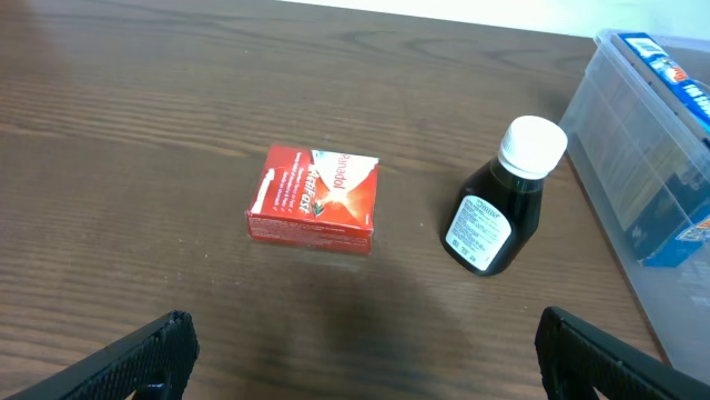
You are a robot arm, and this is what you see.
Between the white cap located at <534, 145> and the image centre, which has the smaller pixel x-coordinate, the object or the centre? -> The centre
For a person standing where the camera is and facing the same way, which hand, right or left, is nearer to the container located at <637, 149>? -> Right
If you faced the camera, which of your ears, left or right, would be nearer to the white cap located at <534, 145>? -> Left
